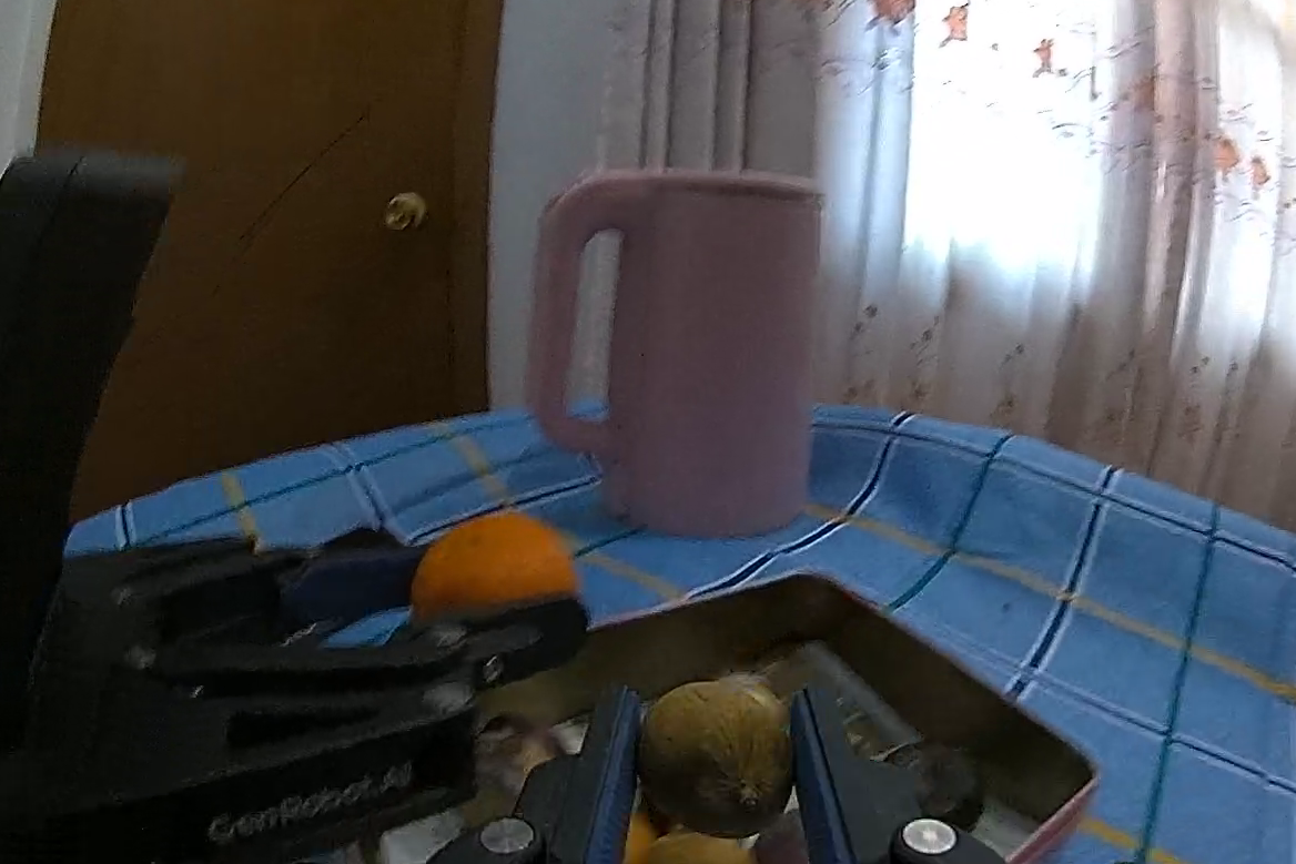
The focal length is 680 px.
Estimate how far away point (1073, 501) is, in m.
0.377
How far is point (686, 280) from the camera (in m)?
0.359
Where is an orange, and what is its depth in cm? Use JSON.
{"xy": [494, 559], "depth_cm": 16.5}
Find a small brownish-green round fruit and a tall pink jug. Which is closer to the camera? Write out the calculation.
Small brownish-green round fruit: at (716, 749), depth ≈ 10.6 cm
Tall pink jug: at (704, 439), depth ≈ 39.4 cm
Compare the depths: 10.6 < 39.4
Closer: small brownish-green round fruit
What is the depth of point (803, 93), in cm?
86.5
